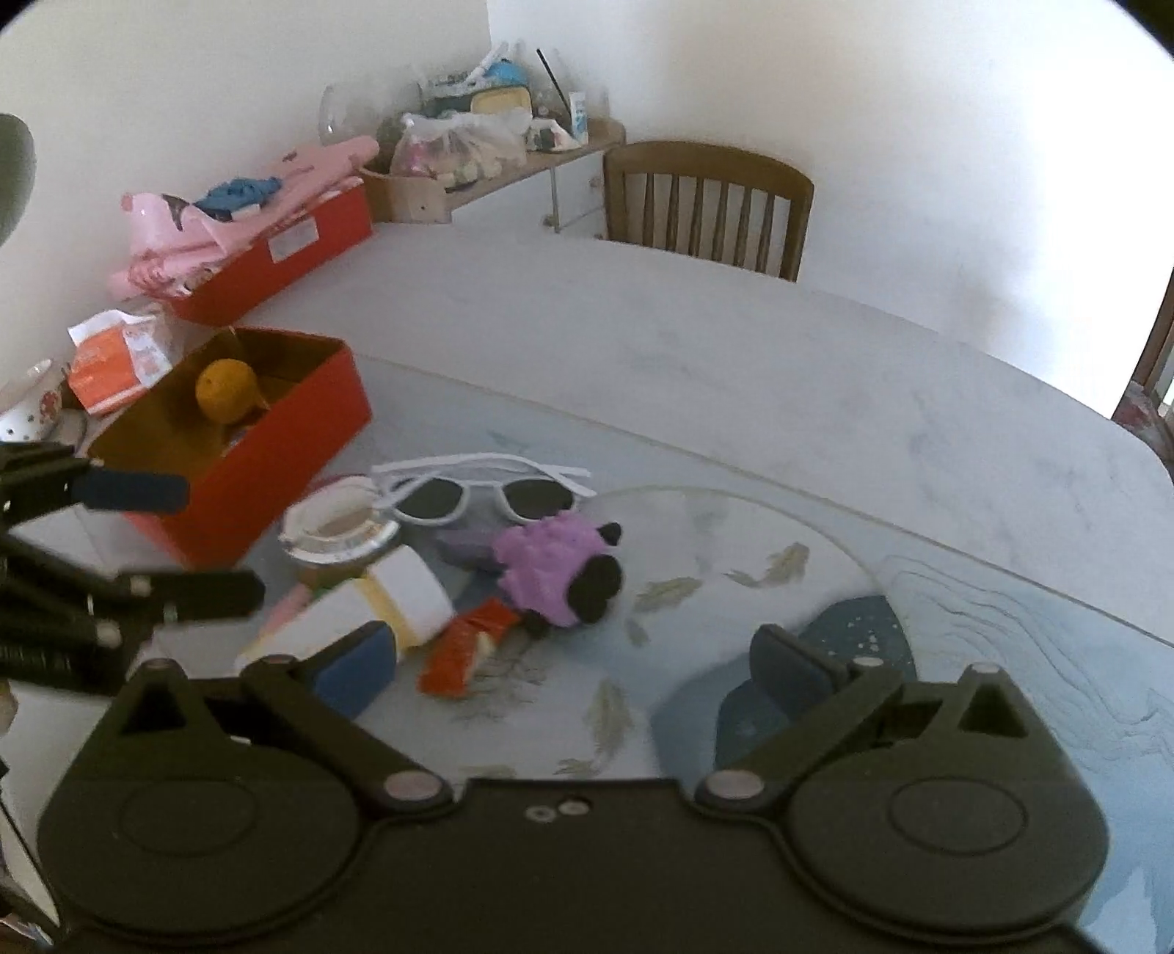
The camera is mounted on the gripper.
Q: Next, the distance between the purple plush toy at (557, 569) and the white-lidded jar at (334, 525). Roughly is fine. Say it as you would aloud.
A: thirteen centimetres
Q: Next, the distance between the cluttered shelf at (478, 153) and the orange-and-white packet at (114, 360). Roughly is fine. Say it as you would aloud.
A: sixty-two centimetres
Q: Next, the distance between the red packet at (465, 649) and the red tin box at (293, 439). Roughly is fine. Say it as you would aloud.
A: nineteen centimetres
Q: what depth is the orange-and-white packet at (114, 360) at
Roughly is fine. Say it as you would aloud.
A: forty-one centimetres
